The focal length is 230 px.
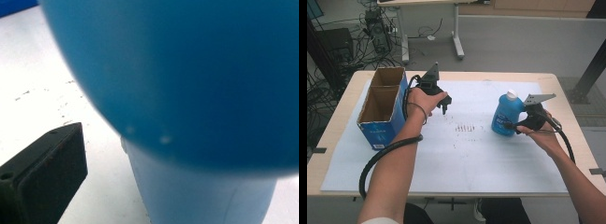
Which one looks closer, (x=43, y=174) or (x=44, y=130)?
(x=43, y=174)

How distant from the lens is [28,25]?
0.342 meters

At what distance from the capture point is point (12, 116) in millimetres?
232

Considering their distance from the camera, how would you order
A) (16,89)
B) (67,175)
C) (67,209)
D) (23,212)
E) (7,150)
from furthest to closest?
(16,89) > (7,150) > (67,209) > (67,175) > (23,212)

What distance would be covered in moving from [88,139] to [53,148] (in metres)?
0.128

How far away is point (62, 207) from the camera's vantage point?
80 millimetres

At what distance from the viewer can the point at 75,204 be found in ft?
0.551

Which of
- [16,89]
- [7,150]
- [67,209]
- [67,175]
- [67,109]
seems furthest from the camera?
[16,89]

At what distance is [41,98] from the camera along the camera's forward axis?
0.243 m

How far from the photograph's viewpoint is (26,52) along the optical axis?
0.298 metres

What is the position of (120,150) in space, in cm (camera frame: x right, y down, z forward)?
(-2.3, 3.1, 19.2)

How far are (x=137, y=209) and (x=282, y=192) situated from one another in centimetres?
10.2

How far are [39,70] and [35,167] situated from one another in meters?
0.232

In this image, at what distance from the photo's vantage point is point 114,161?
0.611 ft

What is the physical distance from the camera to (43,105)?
23.6cm

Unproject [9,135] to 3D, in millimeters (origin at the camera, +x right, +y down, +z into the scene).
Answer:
(-123, 21, 217)

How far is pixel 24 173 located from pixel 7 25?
35.3 cm

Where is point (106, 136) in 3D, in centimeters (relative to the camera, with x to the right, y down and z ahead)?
(-3.6, 2.1, 20.2)

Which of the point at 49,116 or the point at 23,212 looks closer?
the point at 23,212

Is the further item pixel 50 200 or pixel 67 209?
pixel 67 209

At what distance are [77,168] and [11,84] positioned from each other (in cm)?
21.6

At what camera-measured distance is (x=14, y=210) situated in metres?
0.062

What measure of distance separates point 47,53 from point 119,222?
0.223 m
